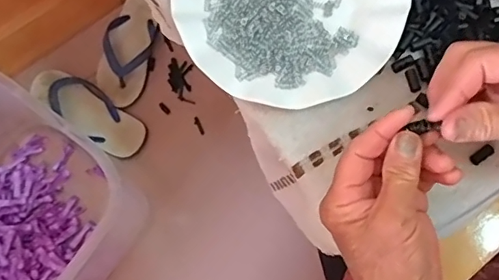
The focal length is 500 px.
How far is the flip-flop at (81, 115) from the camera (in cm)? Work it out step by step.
Edge pixels: (40, 72), (138, 152)
Physical size ≈ 23.2 cm
Size in pixels = sqrt((138 - 40)^2 + (152 - 72)^2) = 127 px
Depth = focal length * physical size / size in pixels = 500 * 23.2 / 127 = 91.3 cm
